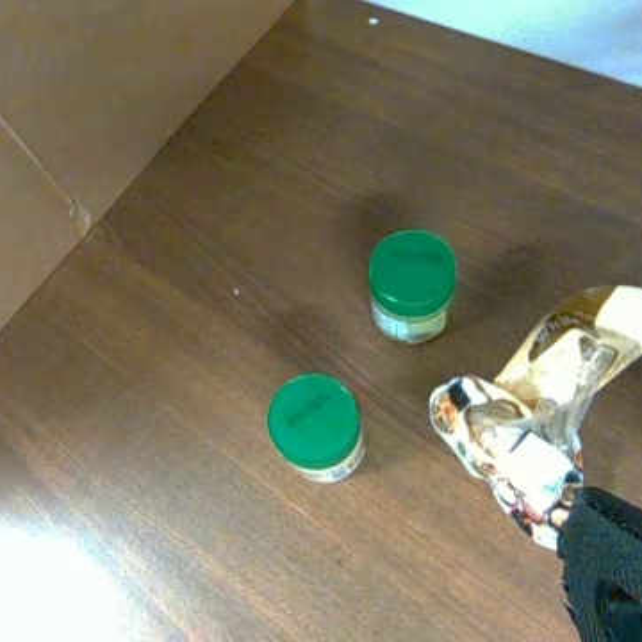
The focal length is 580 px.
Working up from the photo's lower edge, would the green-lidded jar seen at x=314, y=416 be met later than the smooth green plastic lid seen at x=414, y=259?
no
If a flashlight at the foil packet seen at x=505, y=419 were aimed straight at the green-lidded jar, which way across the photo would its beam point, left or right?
left
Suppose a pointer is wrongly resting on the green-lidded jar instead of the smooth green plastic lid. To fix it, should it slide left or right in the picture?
right
